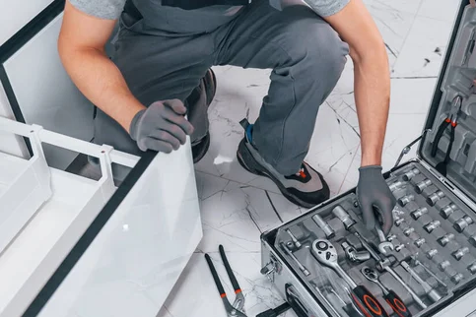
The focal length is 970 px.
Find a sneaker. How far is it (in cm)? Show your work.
Position in the image: (191, 101)
Edges: (196, 162), (210, 68)
Apparent span = √((210 - 196)² + (162 - 68)²) = 95 px
True span ≈ 25.1 cm
Distance from the camera = focal length · true span / apparent span = 970 · 25.1 / 95 = 256.3 cm
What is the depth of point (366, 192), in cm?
216.2
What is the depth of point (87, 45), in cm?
201.9
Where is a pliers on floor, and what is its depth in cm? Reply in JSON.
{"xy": [239, 297], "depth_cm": 223.2}
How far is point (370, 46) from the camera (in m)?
2.150
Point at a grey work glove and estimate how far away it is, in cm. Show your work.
Position in the image: (374, 198)
Edges: (368, 165), (385, 233)
Apparent span = √((385 - 368)² + (233 - 165)²) = 70 px
True span ≈ 15.6 cm
Distance from the camera = focal length · true span / apparent span = 970 · 15.6 / 70 = 216.2 cm
